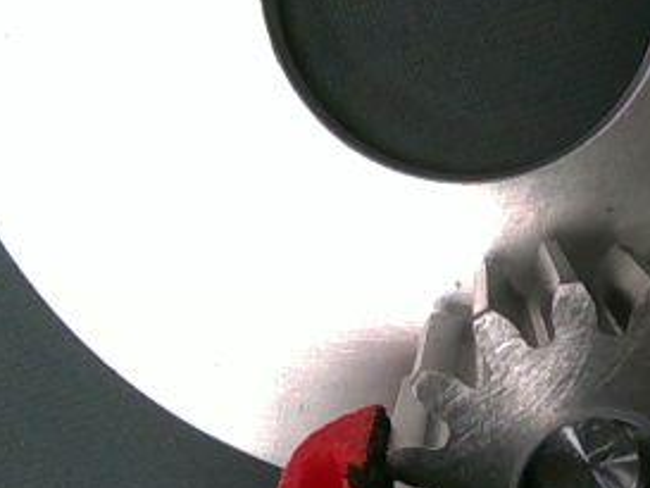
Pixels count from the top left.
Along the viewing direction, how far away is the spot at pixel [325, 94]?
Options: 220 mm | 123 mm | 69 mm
123 mm

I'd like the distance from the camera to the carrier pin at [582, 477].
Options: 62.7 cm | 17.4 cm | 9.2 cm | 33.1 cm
9.2 cm

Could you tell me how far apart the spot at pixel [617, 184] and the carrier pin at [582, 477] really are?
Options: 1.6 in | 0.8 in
1.6 in

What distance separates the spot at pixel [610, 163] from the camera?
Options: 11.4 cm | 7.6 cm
11.4 cm

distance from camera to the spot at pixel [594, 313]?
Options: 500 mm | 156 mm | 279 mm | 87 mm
87 mm

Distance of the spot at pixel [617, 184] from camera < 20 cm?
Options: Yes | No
Yes

